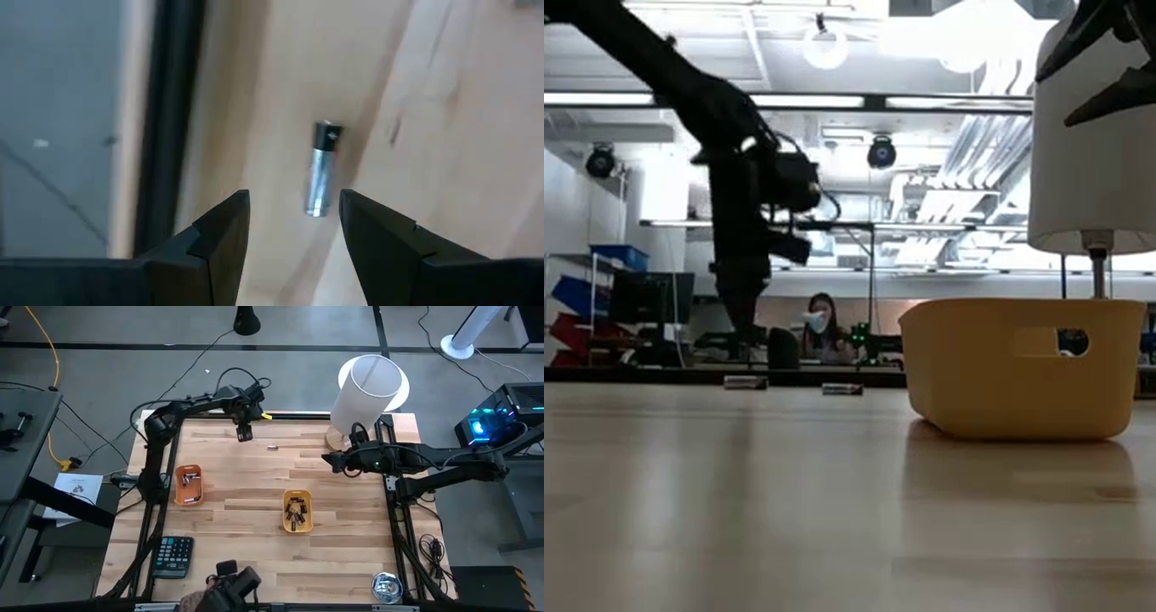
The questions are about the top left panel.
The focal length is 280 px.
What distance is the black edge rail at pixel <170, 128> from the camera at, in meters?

0.144 metres

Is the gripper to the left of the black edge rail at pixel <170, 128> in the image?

No

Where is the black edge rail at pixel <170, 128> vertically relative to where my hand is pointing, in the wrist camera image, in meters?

Up by 0.019 metres

